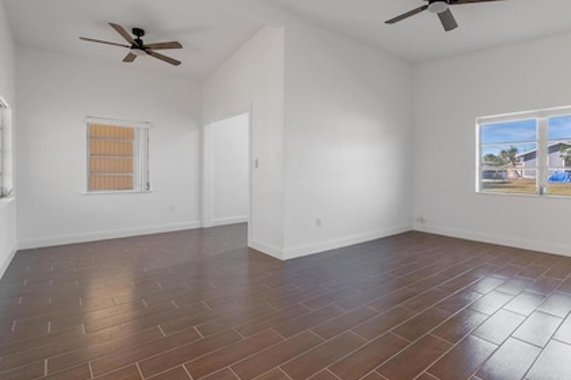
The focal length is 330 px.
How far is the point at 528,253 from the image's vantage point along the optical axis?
4160 millimetres

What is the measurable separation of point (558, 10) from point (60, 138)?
23.7ft

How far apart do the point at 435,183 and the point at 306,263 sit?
2.94 meters

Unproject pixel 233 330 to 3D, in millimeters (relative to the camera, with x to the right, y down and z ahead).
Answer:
(-349, 1031, 2600)

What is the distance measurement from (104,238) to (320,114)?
4.21m

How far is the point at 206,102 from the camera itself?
6.69 meters

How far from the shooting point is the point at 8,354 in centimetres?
248

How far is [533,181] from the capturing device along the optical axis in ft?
14.4

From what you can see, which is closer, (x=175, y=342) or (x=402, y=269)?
(x=175, y=342)

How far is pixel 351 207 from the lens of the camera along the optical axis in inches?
197

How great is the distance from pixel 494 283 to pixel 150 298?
339cm

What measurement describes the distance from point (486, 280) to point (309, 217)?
2.28 meters

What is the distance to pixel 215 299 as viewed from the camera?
3.21 m

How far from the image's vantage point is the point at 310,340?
7.80 ft

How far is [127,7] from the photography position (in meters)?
4.03

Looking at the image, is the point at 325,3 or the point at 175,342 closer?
the point at 175,342

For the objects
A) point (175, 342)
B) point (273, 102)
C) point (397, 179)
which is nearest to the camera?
point (175, 342)

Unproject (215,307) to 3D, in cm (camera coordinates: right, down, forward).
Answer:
(-56, 100, 303)

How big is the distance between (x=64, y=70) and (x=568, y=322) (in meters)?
7.20

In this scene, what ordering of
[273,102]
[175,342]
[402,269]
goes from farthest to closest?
[273,102]
[402,269]
[175,342]

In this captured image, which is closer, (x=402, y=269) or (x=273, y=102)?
(x=402, y=269)

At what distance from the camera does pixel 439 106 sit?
5382 millimetres

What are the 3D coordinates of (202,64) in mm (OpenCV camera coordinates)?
(-1394, -2240, 5934)
